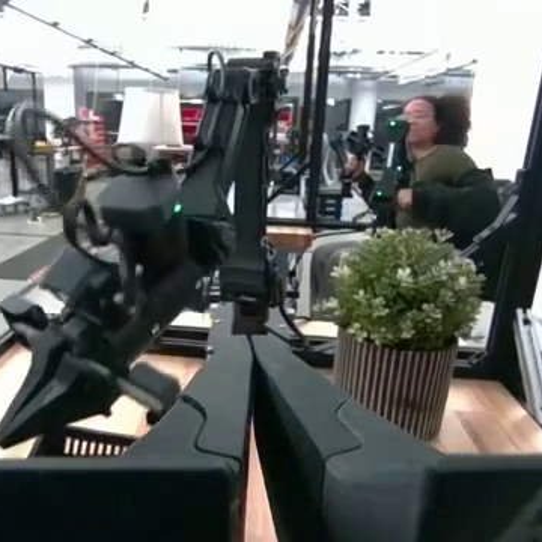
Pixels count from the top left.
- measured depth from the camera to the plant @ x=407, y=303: 0.510 metres
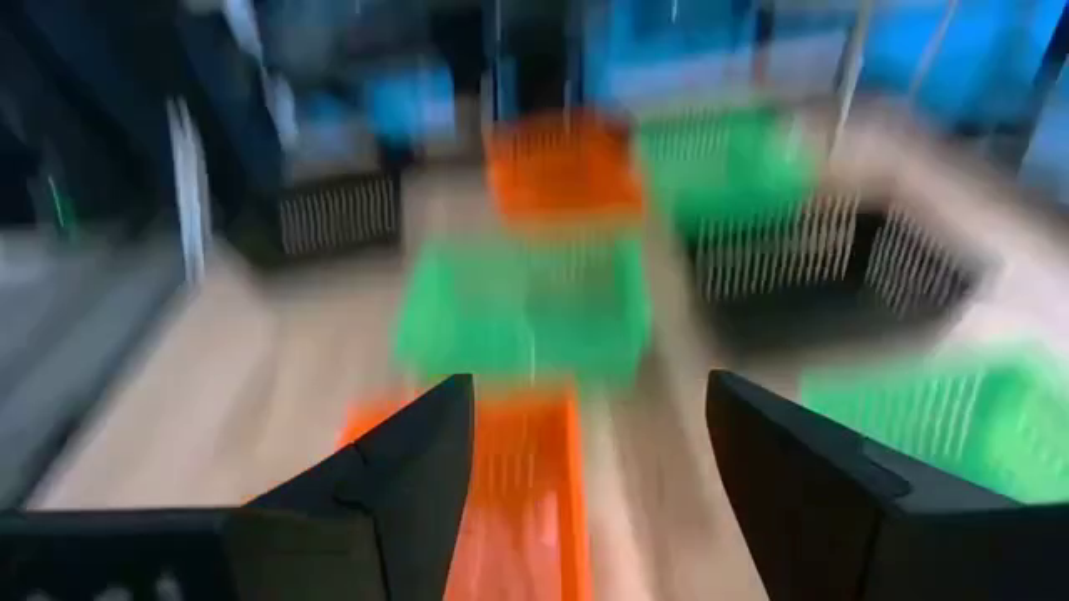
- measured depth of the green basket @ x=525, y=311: 0.413 metres
